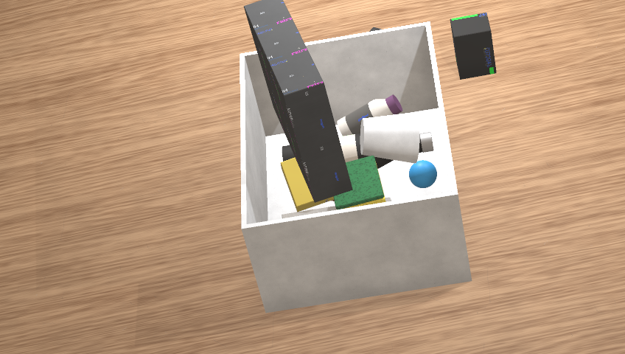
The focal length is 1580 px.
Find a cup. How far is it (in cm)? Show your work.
Pixel: (391, 137)
Edges: (360, 137), (419, 137)
Apparent span = 419 - 360 = 59 px
Real span: about 8.5 cm
Depth = focal length * real span / apparent span = 1580 * 8.5 / 59 = 227.6 cm
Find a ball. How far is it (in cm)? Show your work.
Pixel: (422, 174)
Edges: (409, 174), (436, 174)
Apparent span = 436 - 409 = 27 px
Real span: about 4.1 cm
Depth = focal length * real span / apparent span = 1580 * 4.1 / 27 = 239.9 cm
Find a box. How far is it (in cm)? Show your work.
Pixel: (473, 46)
Edges: (469, 15), (478, 76)
Apparent span = sqrt((478 - 469)^2 + (76 - 15)^2) = 62 px
Real span: about 10.1 cm
Depth = focal length * real span / apparent span = 1580 * 10.1 / 62 = 257.4 cm
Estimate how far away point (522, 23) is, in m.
2.675
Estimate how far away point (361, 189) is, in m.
2.243
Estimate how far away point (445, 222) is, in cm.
217.3
